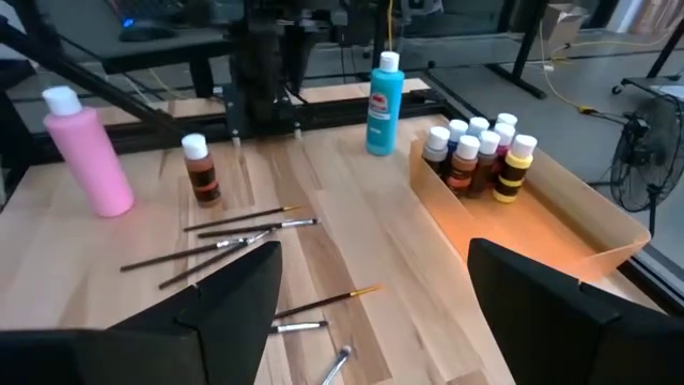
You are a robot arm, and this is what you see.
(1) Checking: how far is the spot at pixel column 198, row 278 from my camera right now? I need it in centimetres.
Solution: roughly 38.4 cm
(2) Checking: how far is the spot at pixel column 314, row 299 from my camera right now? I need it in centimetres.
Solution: roughly 37.2 cm
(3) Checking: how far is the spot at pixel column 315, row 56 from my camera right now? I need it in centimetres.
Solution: roughly 335.6 cm
